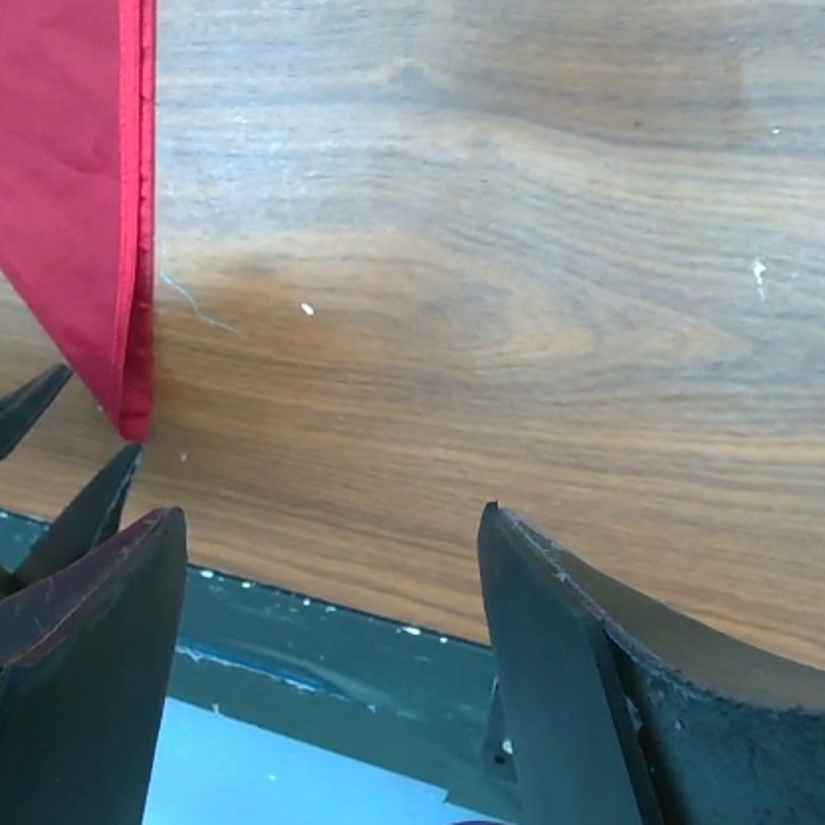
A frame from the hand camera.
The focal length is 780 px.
Along the approach vector, what's the offset from the TCP to the bright red cloth napkin @ (x=0, y=48)?
A) 229 mm
B) 126 mm
C) 38 mm
D) 70 mm
Answer:
A) 229 mm
Compute the lateral displacement of the bright red cloth napkin @ (x=0, y=48) from the center of the fingertips.
A) 133 mm to the right
B) 133 mm to the left
Answer:
B) 133 mm to the left
